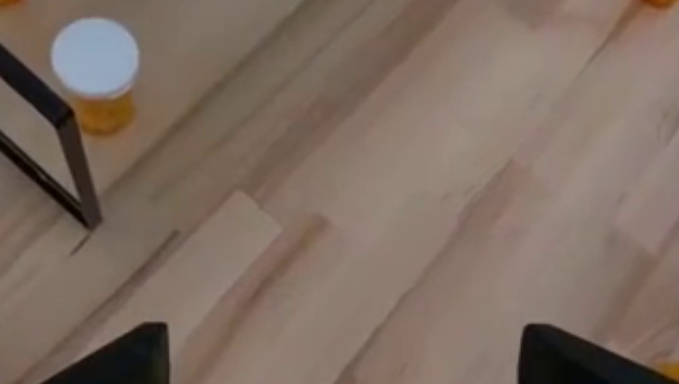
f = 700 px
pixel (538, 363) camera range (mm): 101
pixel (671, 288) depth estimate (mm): 545
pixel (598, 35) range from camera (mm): 601
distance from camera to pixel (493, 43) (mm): 571
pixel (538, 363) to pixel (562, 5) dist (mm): 552
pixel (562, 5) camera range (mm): 600
